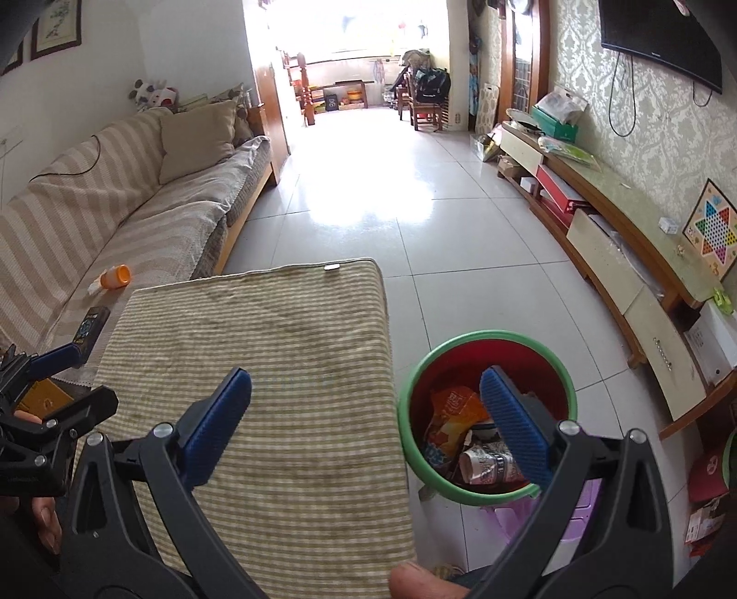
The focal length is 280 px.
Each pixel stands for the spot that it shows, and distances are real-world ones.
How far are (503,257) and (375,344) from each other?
1.013 m

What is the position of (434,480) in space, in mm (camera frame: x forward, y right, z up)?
(254, 74, -210)

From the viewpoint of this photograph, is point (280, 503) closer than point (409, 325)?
Yes

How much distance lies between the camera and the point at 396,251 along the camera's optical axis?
1.236 meters

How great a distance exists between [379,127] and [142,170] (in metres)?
2.521

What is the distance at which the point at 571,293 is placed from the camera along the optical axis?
972mm

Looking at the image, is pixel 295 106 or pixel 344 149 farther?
pixel 295 106

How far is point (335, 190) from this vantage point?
171.4cm

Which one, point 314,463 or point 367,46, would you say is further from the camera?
point 367,46

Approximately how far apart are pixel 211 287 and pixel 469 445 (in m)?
0.514

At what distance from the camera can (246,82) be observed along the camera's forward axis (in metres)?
1.395

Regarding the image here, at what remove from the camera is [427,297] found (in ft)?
3.391

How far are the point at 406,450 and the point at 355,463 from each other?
61 millimetres

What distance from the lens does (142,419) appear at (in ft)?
0.957

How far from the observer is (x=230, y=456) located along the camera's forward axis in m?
0.268

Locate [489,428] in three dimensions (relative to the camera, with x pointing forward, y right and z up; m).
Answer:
(0.348, 0.178, -0.202)

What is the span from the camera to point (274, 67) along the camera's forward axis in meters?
1.783
